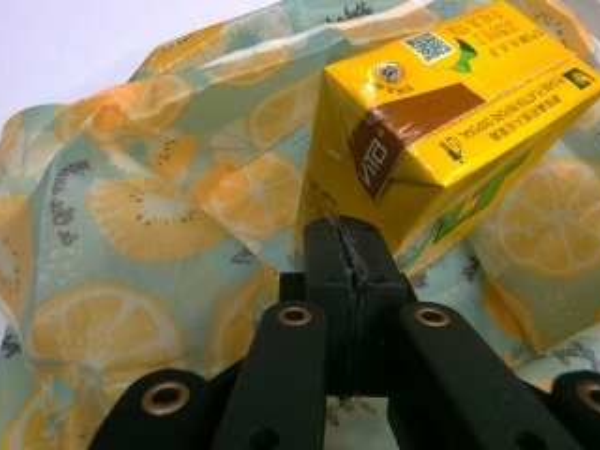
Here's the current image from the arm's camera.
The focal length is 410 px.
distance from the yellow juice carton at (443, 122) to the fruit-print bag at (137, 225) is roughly 8.9 cm
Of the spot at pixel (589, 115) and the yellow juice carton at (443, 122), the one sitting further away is the spot at pixel (589, 115).
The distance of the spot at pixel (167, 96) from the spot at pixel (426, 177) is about 10.0 cm.
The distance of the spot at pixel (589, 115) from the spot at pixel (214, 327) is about 16.5 cm.
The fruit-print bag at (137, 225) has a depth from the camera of 12.1 cm.
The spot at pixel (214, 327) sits 11.5 cm from the camera.
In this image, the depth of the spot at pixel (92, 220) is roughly 11.8 cm.
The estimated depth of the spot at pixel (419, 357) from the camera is 6.2 cm.
